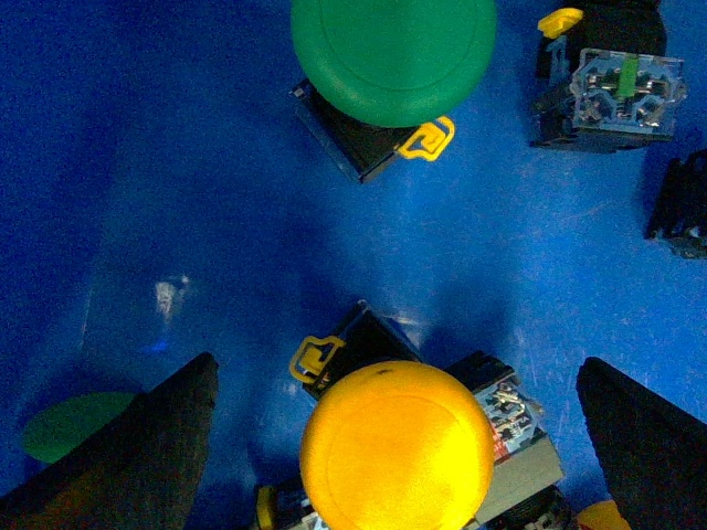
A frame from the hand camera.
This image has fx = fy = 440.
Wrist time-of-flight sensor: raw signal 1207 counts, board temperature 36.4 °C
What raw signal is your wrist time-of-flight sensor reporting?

The raw signal is 1207 counts.

For this image, determine the depth of the yellow button @ (396, 448). [centimetres]

8.3

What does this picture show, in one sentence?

It shows a gripper's dark fingers on either side of a yellow-orange domed part, with other small electrical-looking parts scattered on a blue surface.

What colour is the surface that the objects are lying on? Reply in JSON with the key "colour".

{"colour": "blue"}

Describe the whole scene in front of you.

Several button-like parts with round green or yellow-orange caps and black bodies lie on a shiny blue surface. A block with a clear casing and a green tab sits near the top right, and another dark part is cut off at the right edge. Two dark gripper fingers reach in from the lower left and lower right.

by how far is the yellow button @ (396, 448) above or below the gripper axis in the wrist cam image
[centimetres] Count down as positive.

0.1

